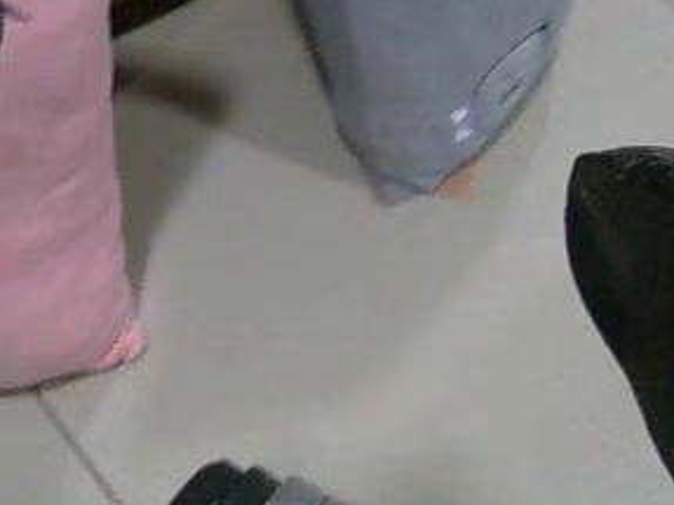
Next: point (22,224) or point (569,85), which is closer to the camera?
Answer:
point (22,224)
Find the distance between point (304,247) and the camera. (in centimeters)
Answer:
64.3 cm
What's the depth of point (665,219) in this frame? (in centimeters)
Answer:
9.2 cm
